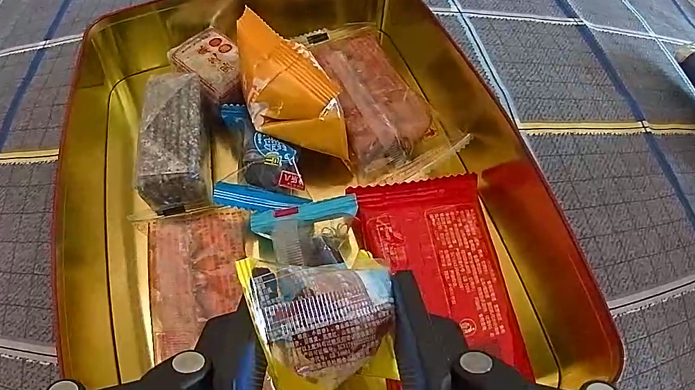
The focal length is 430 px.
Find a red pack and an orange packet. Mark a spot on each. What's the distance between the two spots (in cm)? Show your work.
Red pack: pixel (426, 229), depth ≈ 17.2 cm
Orange packet: pixel (292, 101), depth ≈ 17.7 cm
Gap across the image ≈ 7.7 cm
Depth gap = 17.7 - 17.2 = 0.5 cm
Total distance = sqrt(gap across the image^2 + depth gap^2) = sqrt(7.7^2 + 0.5^2) = 7.7 cm
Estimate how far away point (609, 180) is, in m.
0.206
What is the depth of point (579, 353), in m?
0.131
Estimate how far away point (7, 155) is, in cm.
20.2
